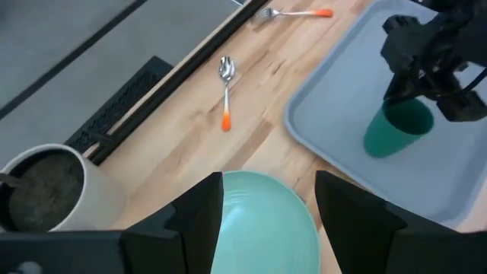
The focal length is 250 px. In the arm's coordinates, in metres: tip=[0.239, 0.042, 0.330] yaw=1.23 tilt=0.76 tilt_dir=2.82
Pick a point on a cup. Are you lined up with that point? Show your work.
Cup: at (403, 121)
Going straight down, the gripper lands at: (256, 230)
Error right in the image: about 0.244 m
Error up in the image: about 0.163 m
Image right, in the arm's axes = (cos(yaw), sin(yaw)) = (cos(1.23), sin(1.23)) = (0.334, 0.942)
Image up, in the arm's axes = (-sin(yaw), cos(yaw)) = (-0.942, 0.334)
Move = error right * image right + error up * image up = 0.244 * (0.334, 0.942) + 0.163 * (-0.942, 0.334) = (-0.072, 0.284) m
Goal = tip + move = (0.239, 0.042) + (-0.072, 0.284) = (0.167, 0.326) m
Distance to move = sqrt((-0.072)^2 + 0.284^2) = 0.293 m
Lined up (within 0.02 m)? 0.293 >= 0.02, so no
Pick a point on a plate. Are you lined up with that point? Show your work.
Plate: at (268, 244)
Going straight down, the gripper lands at: (256, 230)
Error right in the image: about 0.019 m
Error up in the image: about -0.023 m
Image right, in the arm's axes = (cos(yaw), sin(yaw)) = (cos(1.23), sin(1.23)) = (0.334, 0.942)
Image up, in the arm's axes = (-sin(yaw), cos(yaw)) = (-0.942, 0.334)
Move = error right * image right + error up * image up = 0.019 * (0.334, 0.942) + (-0.023) * (-0.942, 0.334) = (0.028, 0.010) m
Goal = tip + move = (0.239, 0.042) + (0.028, 0.010) = (0.267, 0.052) m
Distance to move = sqrt(0.028^2 + 0.010^2) = 0.030 m
Lined up (within 0.02 m)? 0.030 >= 0.02, so no
